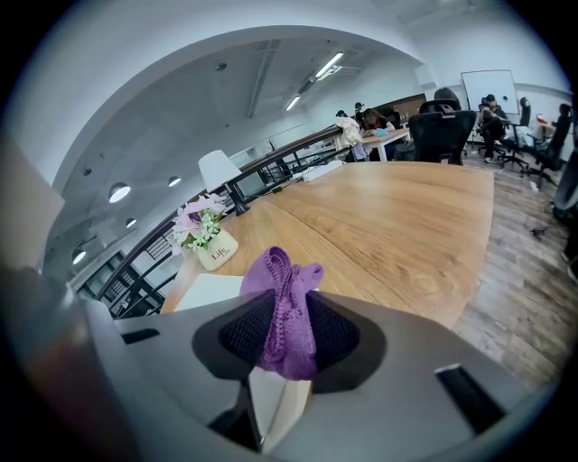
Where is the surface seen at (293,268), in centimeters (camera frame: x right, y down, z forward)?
(0.2, 3.7, 12.1)

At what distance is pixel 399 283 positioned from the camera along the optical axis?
0.447ft

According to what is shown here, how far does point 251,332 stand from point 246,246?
0.34 metres

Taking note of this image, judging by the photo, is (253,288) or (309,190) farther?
(309,190)

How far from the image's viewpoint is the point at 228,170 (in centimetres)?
65.0

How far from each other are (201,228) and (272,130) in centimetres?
646.0

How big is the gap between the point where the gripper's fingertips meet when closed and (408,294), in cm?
14.7

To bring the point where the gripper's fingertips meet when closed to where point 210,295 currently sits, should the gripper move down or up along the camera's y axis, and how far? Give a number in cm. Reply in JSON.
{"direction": "down", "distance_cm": 5.0}

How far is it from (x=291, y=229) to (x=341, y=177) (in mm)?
351

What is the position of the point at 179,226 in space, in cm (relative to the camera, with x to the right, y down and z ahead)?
(-27.6, -0.1, 28.2)

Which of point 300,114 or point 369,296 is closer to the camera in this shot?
point 369,296

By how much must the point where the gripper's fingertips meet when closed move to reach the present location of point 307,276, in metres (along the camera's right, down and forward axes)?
(0.022, -0.009, 0.012)

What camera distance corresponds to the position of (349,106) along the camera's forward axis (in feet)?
11.82

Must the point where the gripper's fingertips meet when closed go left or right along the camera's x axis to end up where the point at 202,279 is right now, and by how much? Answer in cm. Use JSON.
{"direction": "left", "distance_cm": 15.9}

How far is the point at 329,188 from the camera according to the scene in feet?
1.63

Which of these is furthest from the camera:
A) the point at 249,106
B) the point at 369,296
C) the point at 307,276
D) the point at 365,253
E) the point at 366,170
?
the point at 249,106

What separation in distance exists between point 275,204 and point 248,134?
5.92m

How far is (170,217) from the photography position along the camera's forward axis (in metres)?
0.81

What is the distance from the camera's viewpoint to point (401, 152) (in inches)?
40.25

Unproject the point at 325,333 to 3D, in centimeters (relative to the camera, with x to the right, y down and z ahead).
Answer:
(2.4, 7.5, 8.0)

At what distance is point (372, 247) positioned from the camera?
202mm

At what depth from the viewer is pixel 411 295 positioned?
0.12 m

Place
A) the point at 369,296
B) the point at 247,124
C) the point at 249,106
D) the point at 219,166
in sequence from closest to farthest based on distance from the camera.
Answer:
1. the point at 369,296
2. the point at 219,166
3. the point at 249,106
4. the point at 247,124

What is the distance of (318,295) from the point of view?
0.322 ft

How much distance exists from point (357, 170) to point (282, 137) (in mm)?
6198

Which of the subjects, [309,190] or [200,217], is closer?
[200,217]

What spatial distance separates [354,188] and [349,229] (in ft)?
0.69
